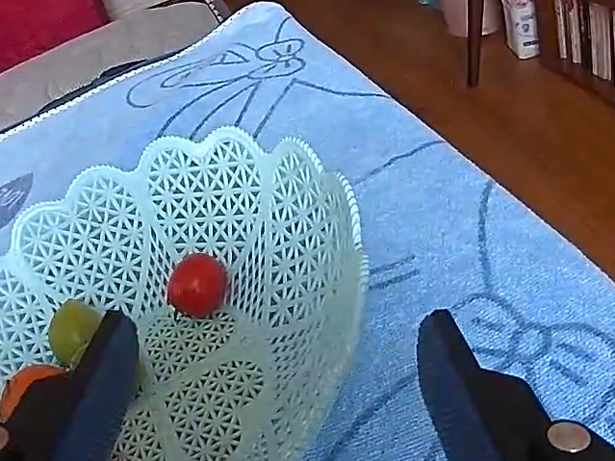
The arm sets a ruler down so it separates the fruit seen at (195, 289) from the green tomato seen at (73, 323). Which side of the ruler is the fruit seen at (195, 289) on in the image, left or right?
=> Right.
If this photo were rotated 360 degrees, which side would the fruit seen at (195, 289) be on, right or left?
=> Left.
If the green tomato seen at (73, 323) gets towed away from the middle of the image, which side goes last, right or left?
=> Right.
